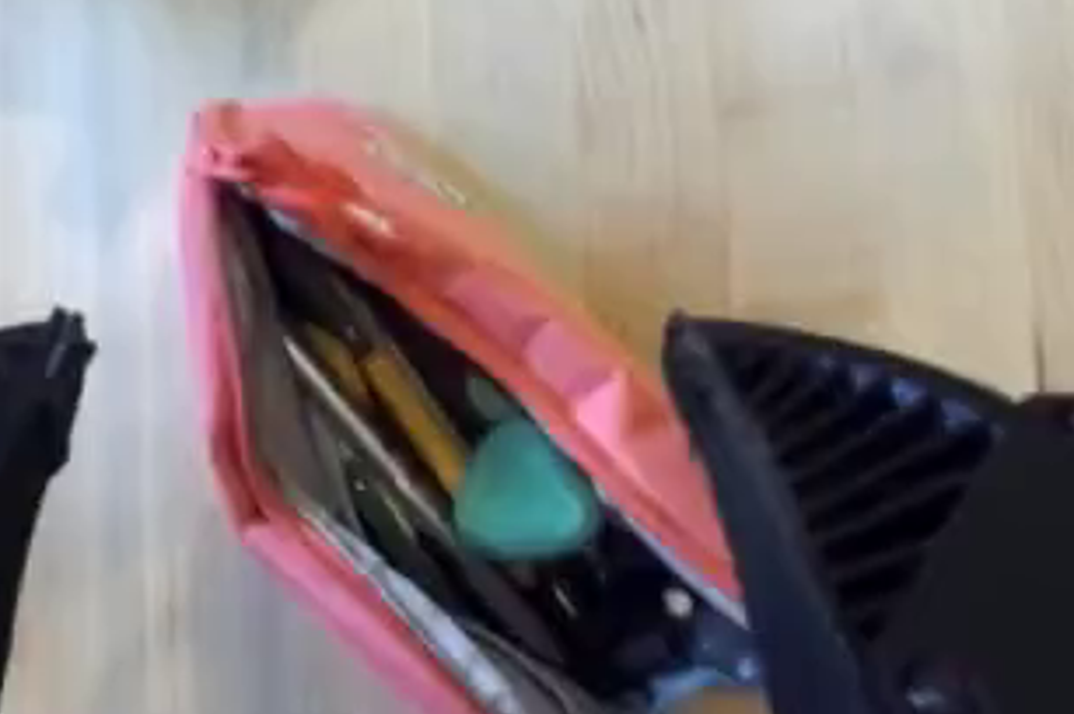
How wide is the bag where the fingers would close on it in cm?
10.7cm

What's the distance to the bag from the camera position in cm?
37.9cm

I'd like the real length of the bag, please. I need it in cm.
19.4cm

